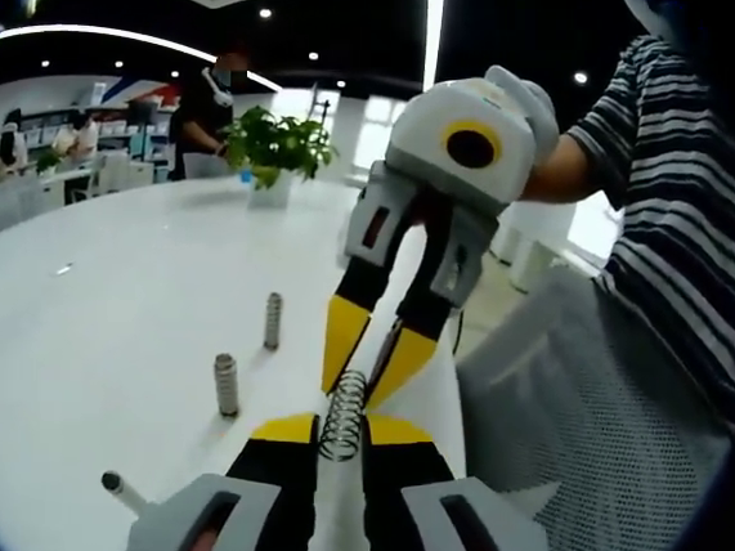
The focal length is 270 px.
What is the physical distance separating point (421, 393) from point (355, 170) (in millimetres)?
4681

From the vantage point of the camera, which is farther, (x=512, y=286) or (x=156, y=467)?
(x=512, y=286)

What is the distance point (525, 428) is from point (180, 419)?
27.8cm

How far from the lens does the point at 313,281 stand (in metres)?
0.400

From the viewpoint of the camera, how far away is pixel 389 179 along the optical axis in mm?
151

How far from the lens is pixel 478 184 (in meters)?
0.132

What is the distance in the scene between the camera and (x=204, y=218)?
579 mm

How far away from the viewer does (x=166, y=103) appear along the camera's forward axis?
10.302 feet

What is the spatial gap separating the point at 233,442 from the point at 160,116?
17.308ft

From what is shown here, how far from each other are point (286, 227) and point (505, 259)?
4.323 meters

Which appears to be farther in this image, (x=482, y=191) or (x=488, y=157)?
(x=482, y=191)

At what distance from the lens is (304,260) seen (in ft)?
1.525

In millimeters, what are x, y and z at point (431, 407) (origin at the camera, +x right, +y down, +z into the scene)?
(60, 119, 224)

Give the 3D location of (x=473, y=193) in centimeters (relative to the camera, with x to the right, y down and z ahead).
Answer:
(6.0, -4.6, 14.2)

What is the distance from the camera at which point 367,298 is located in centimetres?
13.4

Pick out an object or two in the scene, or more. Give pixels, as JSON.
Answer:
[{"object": "bare pin", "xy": [117, 489]}]

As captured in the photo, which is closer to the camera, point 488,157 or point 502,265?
point 488,157

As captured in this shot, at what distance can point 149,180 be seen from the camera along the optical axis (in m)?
2.131
